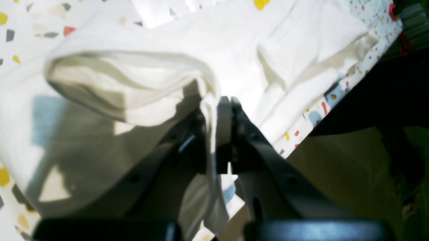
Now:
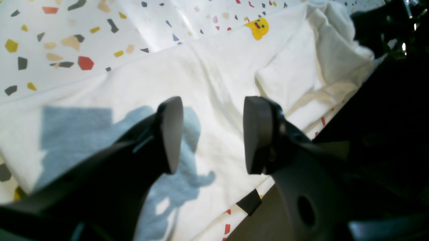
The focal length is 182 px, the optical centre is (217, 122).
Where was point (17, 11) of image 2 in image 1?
out of view
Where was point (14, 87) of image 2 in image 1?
[1, 60]
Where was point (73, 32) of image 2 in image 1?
[61, 1]
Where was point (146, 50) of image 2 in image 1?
[141, 20]
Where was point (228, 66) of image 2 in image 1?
[229, 38]
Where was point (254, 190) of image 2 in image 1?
hidden
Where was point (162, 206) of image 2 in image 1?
hidden
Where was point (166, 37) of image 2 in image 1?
[162, 6]
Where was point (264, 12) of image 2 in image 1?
out of view
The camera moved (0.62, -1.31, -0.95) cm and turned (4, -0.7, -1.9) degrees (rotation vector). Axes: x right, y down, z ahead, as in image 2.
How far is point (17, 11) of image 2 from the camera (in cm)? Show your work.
In image 1: out of view, so can't triangulate
Depth by eye: about 15.3 cm
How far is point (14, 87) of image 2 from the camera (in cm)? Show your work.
In image 1: (1, 60)
Lens distortion: too large to triangulate
Depth by eye: about 14.4 cm
